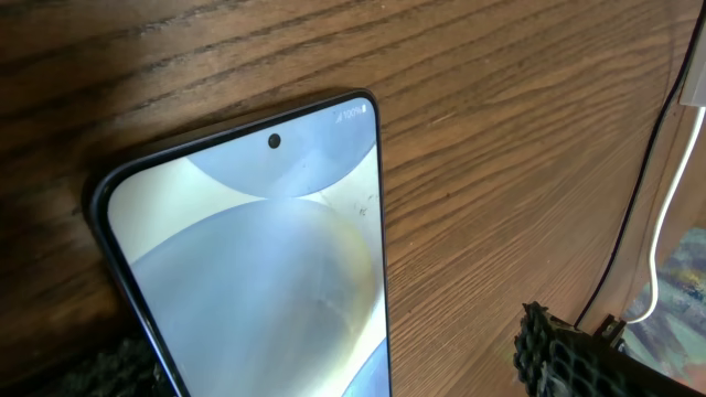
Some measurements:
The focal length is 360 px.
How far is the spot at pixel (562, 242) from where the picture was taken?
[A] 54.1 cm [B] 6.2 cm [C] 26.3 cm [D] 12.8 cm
C
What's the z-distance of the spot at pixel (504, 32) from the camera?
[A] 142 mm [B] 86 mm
A
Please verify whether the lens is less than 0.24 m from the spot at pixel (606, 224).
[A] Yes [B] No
B
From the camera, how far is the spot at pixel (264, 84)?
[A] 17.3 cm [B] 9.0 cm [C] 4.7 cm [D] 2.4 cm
B
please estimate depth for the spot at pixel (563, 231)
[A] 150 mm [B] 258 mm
B
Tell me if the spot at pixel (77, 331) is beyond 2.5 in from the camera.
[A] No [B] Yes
B
